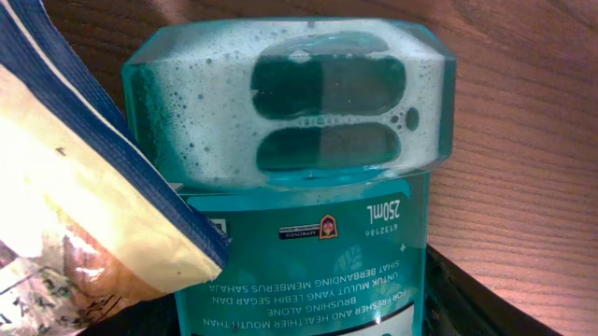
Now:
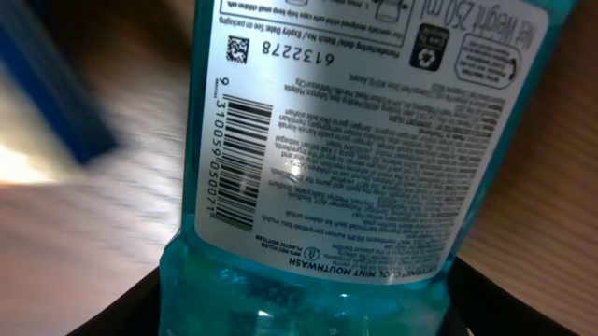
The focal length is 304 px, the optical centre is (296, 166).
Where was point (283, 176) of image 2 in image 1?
out of view
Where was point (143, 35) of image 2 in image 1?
out of view
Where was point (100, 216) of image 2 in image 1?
out of view
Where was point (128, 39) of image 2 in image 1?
out of view
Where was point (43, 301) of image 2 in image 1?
out of view
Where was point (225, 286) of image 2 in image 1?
out of view
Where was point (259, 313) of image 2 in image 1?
out of view
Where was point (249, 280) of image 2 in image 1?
out of view
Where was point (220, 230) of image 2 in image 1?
out of view
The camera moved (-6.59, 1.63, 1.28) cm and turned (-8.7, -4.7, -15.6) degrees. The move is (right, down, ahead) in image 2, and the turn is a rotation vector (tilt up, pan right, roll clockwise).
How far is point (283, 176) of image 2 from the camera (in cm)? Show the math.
Match in image 1: out of view, so can't triangulate
Depth: about 5.2 cm
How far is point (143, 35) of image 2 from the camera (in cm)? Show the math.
Match in image 1: out of view, so can't triangulate
Depth: about 7.9 cm
